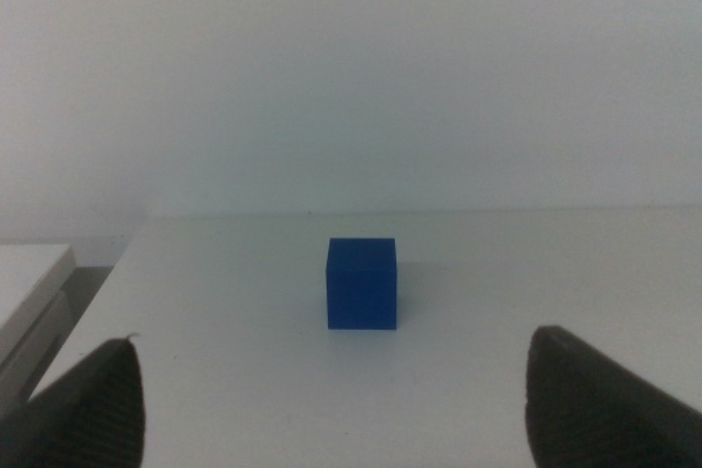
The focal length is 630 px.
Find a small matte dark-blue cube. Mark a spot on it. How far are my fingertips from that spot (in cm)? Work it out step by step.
Where the fingertips would meet: at (334, 381), depth ≈ 11.9 cm
Small matte dark-blue cube: at (362, 263), depth ≈ 44.0 cm
Forward = object depth − fingertip depth = 44.0 − 11.9 = 32.1 cm
Right of the fingertips ≈ 3.0 cm
Down from the fingertips ≈ 0.1 cm
Straight-line distance = √(forward² + right² + down²) = √(32.1² + 3.0² + 0.1²) = 32.2 cm
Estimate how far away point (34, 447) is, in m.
0.081
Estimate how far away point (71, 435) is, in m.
0.090
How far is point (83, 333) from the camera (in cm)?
46.7
